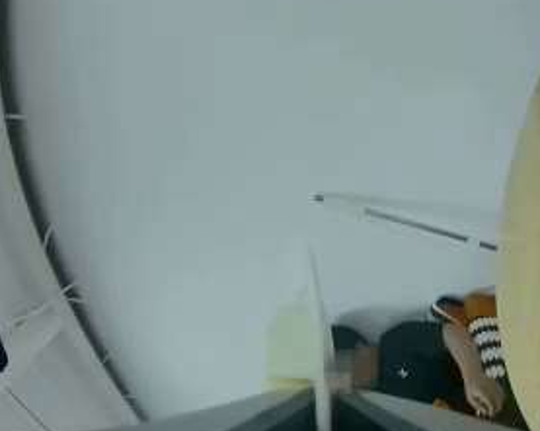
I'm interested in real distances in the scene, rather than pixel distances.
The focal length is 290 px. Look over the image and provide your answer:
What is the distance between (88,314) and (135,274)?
76.1 centimetres

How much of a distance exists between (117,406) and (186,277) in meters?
1.545

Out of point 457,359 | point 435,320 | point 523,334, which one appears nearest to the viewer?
point 523,334

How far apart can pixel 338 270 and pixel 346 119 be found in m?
0.506

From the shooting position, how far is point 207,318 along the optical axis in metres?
1.359

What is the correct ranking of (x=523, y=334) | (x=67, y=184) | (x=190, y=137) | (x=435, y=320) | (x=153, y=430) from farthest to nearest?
(x=67, y=184), (x=190, y=137), (x=435, y=320), (x=523, y=334), (x=153, y=430)

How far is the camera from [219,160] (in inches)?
39.72

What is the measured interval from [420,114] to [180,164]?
2.632 feet

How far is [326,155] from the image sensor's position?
0.867 meters

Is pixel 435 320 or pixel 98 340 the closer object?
pixel 435 320

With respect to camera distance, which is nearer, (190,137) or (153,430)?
(153,430)

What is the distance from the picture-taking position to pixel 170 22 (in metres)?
0.876

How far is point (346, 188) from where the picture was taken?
2.898 ft

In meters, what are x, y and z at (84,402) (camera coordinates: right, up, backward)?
(-1.355, -1.233, -1.743)

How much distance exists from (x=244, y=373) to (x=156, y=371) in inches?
28.99

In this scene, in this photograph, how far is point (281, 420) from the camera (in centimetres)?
7.5

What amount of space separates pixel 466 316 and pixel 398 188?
1.557 ft

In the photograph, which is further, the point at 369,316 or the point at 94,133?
the point at 94,133

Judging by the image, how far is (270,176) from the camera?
0.962 metres

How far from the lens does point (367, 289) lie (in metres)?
0.991

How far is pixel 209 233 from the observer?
1.148 m

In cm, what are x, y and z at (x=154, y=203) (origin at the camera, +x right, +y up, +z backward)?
(-45.9, 5.1, -119.4)

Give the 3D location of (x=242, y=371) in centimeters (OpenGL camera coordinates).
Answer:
(-16.9, -80.9, -144.9)
